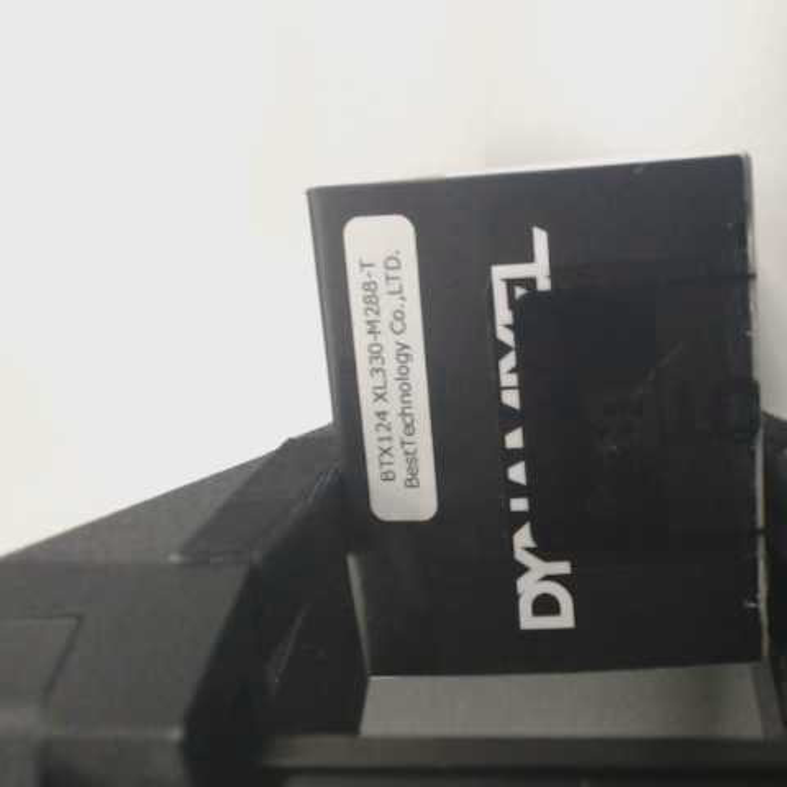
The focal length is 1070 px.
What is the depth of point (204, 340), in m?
0.19
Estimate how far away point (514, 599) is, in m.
0.12
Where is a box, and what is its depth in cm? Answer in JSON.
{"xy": [536, 332], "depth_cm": 11.6}
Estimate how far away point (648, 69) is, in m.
0.17
